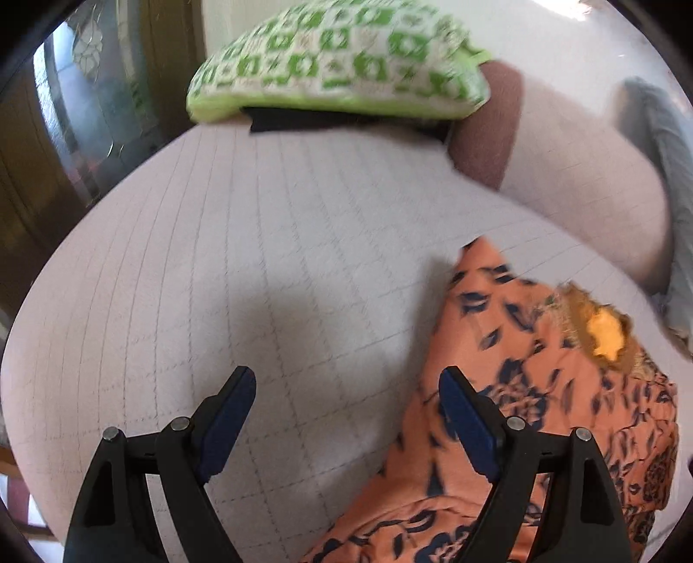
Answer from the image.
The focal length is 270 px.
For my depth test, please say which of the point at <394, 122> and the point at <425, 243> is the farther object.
Looks like the point at <394, 122>.
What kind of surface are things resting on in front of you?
A bed with a pale, stitched cover
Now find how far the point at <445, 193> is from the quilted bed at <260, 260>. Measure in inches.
Approximately 8.8 in.
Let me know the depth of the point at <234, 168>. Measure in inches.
I'd estimate 11.2 in.
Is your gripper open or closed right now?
Your gripper is open, with a wide gap between its fingers.
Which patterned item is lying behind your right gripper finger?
An orange garment with a dark floral print
